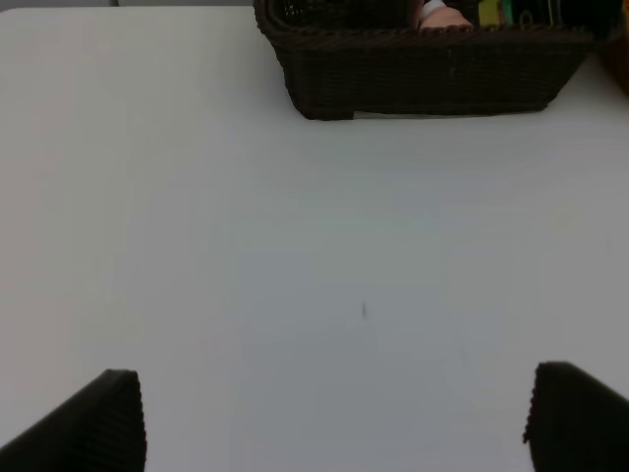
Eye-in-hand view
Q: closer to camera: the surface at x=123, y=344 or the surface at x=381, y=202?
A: the surface at x=123, y=344
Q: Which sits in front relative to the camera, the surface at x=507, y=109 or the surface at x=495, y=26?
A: the surface at x=495, y=26
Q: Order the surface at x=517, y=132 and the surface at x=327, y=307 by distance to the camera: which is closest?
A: the surface at x=327, y=307
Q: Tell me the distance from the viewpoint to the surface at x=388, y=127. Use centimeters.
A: 55.3 cm
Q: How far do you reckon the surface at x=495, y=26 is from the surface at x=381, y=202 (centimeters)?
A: 16.1 cm
